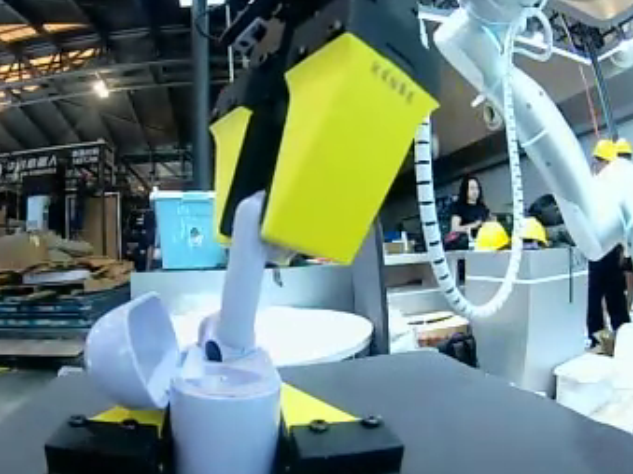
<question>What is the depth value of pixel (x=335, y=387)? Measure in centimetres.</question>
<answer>54.5 centimetres.</answer>
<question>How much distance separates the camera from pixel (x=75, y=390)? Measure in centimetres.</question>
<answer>47.2 centimetres.</answer>
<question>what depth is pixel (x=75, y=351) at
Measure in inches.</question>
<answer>89.4 inches.</answer>
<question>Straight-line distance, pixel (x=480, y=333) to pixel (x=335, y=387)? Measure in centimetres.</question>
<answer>182.7 centimetres.</answer>
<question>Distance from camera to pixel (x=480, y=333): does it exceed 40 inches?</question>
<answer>Yep.</answer>
